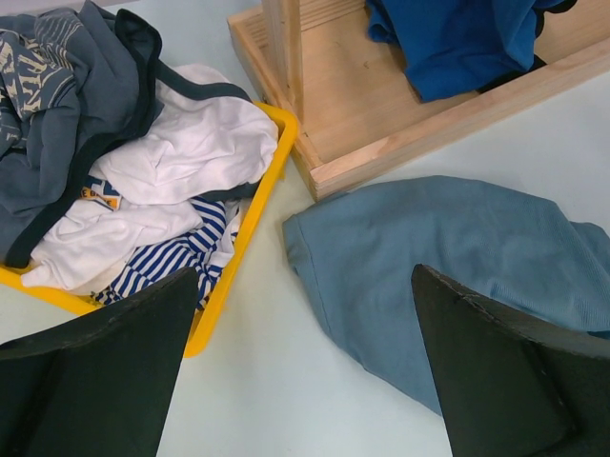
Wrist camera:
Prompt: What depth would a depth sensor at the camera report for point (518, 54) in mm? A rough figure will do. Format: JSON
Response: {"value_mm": 373}

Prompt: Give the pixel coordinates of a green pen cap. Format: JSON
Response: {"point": null}

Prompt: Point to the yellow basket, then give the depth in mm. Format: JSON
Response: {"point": [246, 238], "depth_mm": 329}

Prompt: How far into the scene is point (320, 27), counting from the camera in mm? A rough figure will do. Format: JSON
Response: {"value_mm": 476}

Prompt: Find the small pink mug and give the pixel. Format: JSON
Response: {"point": null}

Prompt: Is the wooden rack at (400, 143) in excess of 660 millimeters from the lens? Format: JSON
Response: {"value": false}

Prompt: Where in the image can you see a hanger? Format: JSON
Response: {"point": null}

